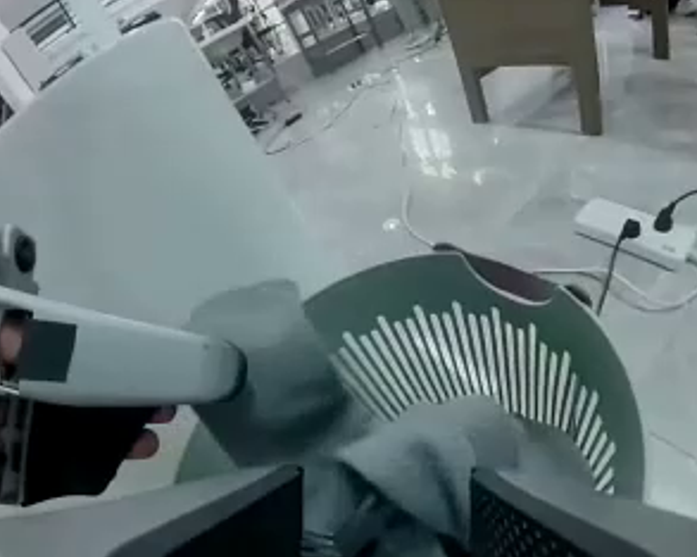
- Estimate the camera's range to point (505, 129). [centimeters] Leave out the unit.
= 101.4
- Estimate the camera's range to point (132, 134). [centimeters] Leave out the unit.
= 23.1
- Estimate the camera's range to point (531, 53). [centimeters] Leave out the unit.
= 79.3
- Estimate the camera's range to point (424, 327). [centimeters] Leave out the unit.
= 35.9
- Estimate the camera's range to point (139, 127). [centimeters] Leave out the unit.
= 23.2
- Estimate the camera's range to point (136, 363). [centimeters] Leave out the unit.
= 11.1
